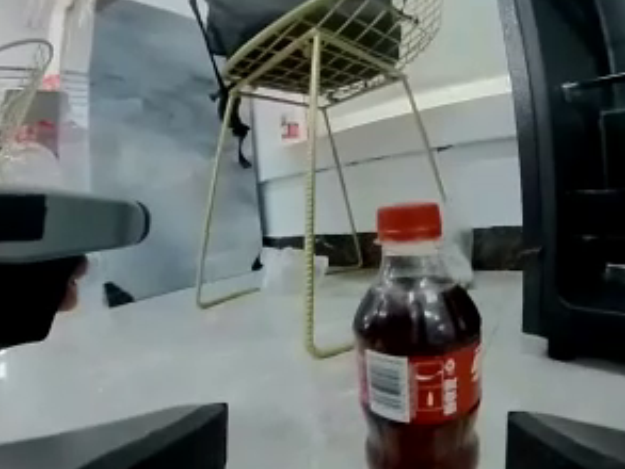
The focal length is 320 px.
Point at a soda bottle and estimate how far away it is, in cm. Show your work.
Location: (417, 325)
Endpoints: (357, 358), (478, 358)
Size in the image = 478 - 357 = 121 px
Actual size ≈ 5.3 cm
Distance from the camera = focal length × actual size / size in the image = 320 × 5.3 / 121 = 14.0 cm
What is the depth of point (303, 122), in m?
1.024
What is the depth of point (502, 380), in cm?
27.1
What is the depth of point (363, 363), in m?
0.139
